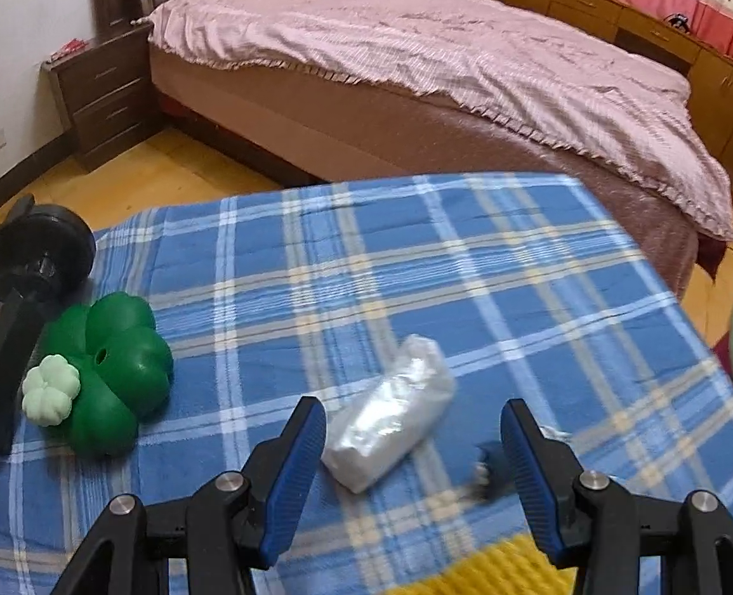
3D dist point (x=528, y=311) to point (x=389, y=247) (cm)	9.9
point (x=646, y=382) distance from lens (cm)	19.4
point (x=214, y=321) or point (x=389, y=247) nearer camera	point (x=214, y=321)
est. distance point (x=553, y=502) to point (x=513, y=379) (cm)	13.7
point (x=642, y=300) depth value (cm)	23.7
